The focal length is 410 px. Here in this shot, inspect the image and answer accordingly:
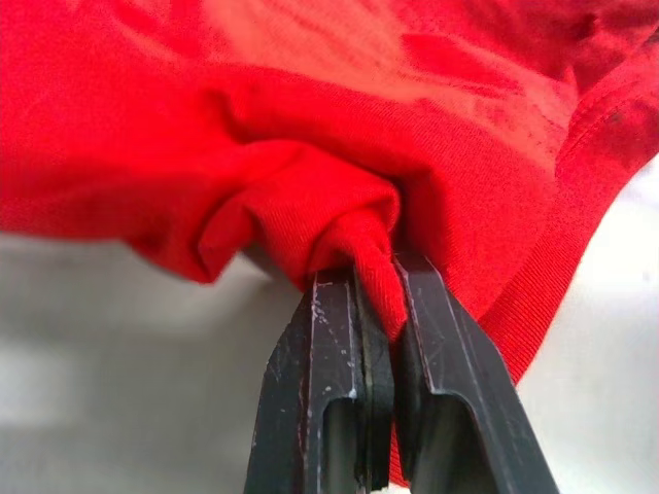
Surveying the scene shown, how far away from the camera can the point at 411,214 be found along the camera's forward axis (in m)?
0.090

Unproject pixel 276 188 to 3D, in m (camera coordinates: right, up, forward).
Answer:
(-0.011, 0.011, 0.082)

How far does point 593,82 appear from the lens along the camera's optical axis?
0.138m

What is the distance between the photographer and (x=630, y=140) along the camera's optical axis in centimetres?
12.8

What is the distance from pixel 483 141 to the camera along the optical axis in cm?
9.1

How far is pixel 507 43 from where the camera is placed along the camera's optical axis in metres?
0.138

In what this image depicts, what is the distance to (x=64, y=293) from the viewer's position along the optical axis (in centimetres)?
9.3

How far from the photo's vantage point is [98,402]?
8.6cm

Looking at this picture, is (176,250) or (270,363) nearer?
(270,363)

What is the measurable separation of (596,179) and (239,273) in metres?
0.110

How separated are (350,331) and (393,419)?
0.050 ft

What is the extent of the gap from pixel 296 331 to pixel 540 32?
13.7cm

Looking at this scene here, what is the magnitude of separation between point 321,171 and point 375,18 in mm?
72

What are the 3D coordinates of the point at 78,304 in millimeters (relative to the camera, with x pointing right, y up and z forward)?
(-58, -13, 92)

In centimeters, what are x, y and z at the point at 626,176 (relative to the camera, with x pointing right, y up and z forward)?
(9.5, 2.2, 12.8)

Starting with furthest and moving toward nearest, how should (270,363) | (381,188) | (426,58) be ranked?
(426,58)
(381,188)
(270,363)

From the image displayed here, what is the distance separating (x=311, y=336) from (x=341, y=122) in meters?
0.046

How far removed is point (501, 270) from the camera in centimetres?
9.4

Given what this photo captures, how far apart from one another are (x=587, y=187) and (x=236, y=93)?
4.10 inches

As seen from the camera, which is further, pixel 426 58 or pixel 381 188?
pixel 426 58

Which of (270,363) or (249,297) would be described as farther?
(249,297)

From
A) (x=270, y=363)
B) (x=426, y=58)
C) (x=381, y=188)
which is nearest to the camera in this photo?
(x=270, y=363)

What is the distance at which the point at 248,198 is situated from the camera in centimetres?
8.1
